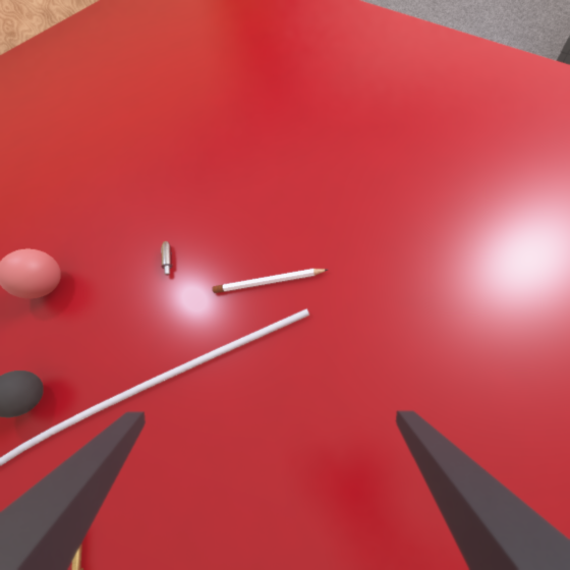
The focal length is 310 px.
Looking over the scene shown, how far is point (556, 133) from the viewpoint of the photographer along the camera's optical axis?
0.343 metres

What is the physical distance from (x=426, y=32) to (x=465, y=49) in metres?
0.074

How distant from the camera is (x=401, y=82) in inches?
16.99

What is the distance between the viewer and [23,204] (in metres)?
0.472

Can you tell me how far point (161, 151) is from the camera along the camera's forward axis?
0.466 metres

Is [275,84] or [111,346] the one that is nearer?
[111,346]

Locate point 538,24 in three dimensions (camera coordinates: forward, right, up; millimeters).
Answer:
(1771, 1430, 1465)

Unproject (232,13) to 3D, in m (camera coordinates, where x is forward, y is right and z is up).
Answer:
(0.628, -0.105, 0.542)

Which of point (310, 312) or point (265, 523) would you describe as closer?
point (265, 523)

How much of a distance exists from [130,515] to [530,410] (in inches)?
12.63

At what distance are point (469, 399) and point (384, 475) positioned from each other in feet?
0.289

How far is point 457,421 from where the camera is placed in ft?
0.785

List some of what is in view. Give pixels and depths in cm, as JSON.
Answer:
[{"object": "pencil", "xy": [267, 280], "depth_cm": 32.0}, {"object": "plug", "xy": [166, 257], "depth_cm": 35.6}, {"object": "ball", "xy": [19, 393], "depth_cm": 28.7}]

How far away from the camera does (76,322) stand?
0.352 meters

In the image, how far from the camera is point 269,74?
0.503 meters

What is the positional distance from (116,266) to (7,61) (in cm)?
76.7

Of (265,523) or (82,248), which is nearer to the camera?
(265,523)

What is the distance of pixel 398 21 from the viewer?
501 mm
